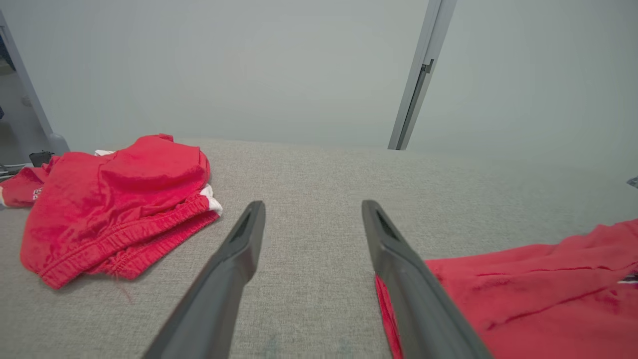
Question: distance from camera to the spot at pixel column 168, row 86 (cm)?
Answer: roughly 60.8 cm

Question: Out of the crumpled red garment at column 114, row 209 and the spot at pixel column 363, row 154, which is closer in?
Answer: the crumpled red garment at column 114, row 209

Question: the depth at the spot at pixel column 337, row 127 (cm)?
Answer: roughly 70.5 cm

